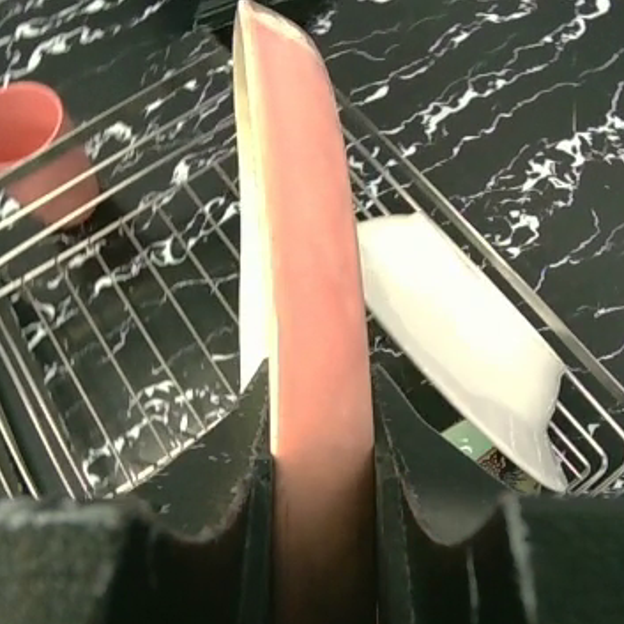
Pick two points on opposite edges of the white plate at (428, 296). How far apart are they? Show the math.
Real size: about 13.9 cm
Edges: (362, 222), (547, 426)
Size in the image = sqrt((547 - 362)^2 + (426 - 222)^2) = 275 px
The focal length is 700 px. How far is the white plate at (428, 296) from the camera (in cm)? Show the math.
Depth = focal length * real size / size in the image = 700 * 13.9 / 275 = 35.4 cm
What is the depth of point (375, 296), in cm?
30.8
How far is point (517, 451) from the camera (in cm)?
30.8
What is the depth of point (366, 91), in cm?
62.6
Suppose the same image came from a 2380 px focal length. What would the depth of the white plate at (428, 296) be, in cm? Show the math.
Depth = focal length * real size / size in the image = 2380 * 13.9 / 275 = 120.3 cm
